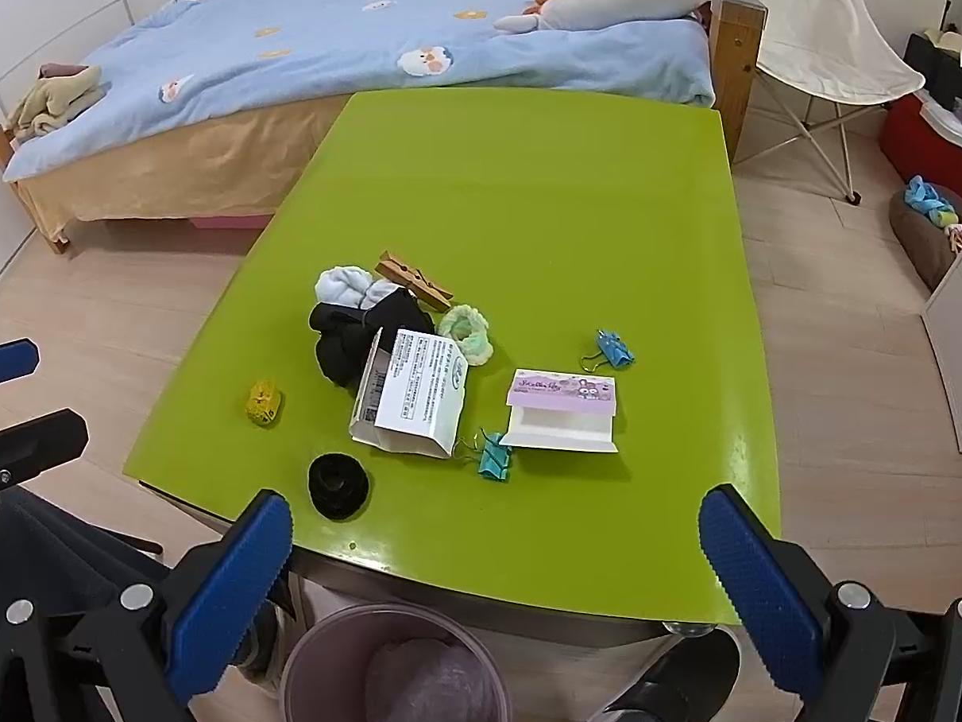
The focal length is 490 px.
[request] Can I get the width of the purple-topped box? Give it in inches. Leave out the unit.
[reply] 2.6
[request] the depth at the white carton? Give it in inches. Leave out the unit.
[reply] 10.7
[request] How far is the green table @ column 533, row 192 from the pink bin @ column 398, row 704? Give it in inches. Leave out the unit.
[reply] 23.4
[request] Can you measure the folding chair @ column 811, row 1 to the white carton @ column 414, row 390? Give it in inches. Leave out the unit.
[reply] 59.9
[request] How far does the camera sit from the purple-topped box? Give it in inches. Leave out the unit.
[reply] 11.2
